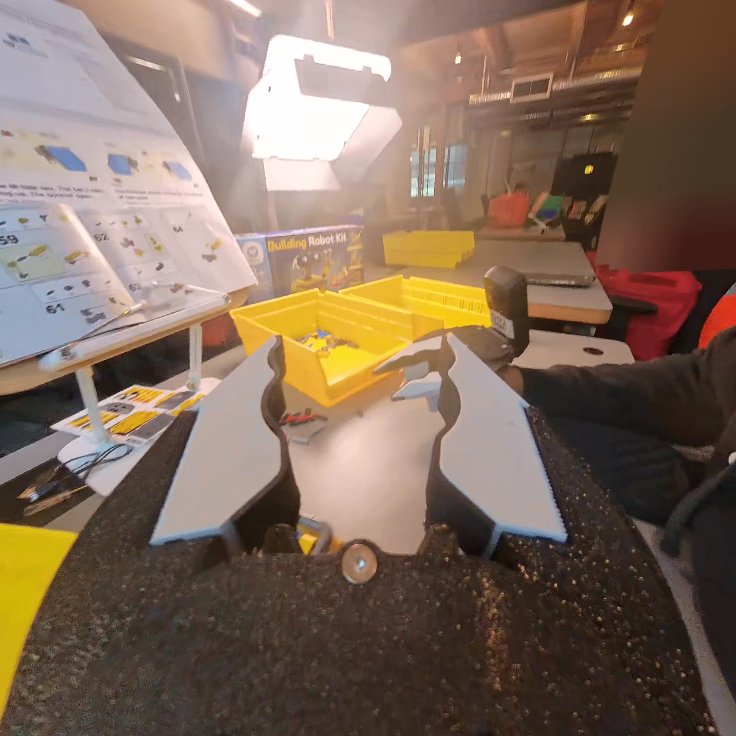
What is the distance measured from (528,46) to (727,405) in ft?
21.871

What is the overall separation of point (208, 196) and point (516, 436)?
0.550 m

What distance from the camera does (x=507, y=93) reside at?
4902mm

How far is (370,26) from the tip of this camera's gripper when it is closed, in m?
1.476

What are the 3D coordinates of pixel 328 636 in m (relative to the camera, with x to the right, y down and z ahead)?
(-0.006, 0.038, 0.044)

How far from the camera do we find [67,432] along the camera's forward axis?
445 millimetres

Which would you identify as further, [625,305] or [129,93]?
[625,305]

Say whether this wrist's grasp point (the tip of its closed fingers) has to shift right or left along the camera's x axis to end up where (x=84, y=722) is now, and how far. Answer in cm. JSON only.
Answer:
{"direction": "left", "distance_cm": 3.4}

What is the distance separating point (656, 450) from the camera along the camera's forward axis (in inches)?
13.70

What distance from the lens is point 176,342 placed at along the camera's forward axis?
2.327 meters

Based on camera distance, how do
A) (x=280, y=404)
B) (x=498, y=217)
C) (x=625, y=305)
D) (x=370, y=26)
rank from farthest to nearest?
1. (x=498, y=217)
2. (x=370, y=26)
3. (x=625, y=305)
4. (x=280, y=404)

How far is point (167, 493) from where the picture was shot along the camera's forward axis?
0.220 ft

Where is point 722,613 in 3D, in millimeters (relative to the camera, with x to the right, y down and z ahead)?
(247, 171, 215)

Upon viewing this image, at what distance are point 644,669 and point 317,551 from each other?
148mm

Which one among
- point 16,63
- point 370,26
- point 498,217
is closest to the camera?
point 16,63

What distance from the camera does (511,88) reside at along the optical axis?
488.0cm

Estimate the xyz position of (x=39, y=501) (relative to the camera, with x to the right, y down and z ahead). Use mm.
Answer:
(-352, 143, 331)

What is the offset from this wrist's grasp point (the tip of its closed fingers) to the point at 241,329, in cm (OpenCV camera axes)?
(-24.1, -5.8, 43.6)

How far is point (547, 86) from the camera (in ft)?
15.539

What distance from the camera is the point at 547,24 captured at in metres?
4.115

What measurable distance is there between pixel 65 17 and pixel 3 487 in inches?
23.65

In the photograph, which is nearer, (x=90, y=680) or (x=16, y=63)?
(x=90, y=680)

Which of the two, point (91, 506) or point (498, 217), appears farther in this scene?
point (498, 217)

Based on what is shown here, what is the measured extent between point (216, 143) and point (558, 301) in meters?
0.806

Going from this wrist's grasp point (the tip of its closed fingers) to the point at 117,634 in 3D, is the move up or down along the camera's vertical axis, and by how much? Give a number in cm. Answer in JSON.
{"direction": "down", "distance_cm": 5.5}

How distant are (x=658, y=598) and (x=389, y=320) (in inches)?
21.58

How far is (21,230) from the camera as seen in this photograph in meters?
0.276
